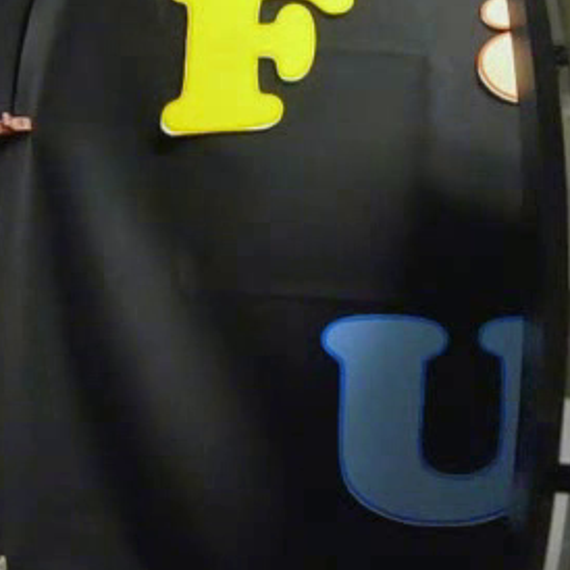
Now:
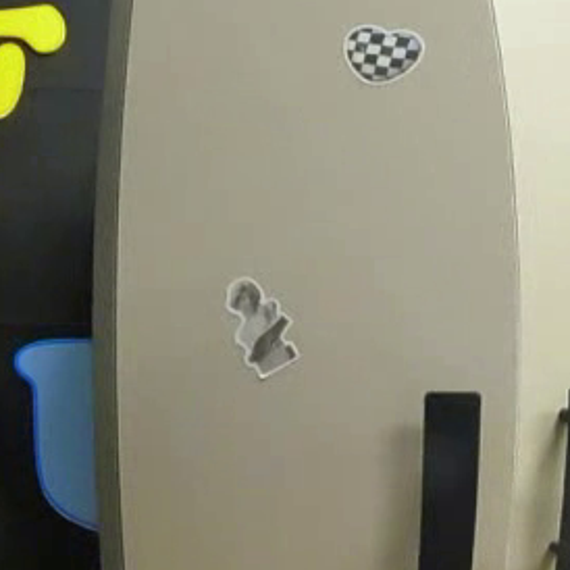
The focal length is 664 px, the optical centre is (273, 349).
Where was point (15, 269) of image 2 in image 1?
[321, 238]
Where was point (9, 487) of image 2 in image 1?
[303, 473]
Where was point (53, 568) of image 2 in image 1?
[344, 560]
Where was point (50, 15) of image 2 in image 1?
out of view
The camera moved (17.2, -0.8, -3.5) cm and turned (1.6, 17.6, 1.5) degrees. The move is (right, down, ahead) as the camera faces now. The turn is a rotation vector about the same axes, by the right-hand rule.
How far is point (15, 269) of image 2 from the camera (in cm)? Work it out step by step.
Match in image 1: (321, 238)
Lens distortion: too large to triangulate
Depth ≈ 92.6 cm
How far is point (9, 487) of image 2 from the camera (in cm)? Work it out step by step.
Match in image 1: (303, 473)
Lens distortion: too large to triangulate
Depth ≈ 92.8 cm
